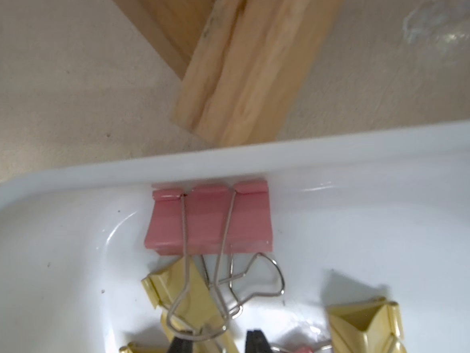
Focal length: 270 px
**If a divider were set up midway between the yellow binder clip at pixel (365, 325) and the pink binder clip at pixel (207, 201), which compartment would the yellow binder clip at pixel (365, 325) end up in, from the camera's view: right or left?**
Right.

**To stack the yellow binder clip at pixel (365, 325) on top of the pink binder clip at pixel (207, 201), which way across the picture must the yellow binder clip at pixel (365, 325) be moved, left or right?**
Left.

